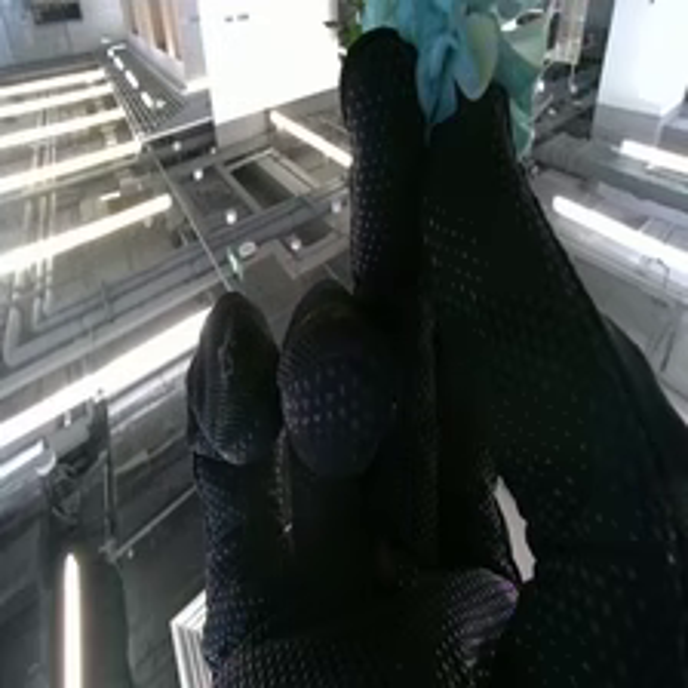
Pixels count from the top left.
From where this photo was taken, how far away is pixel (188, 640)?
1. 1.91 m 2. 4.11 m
1
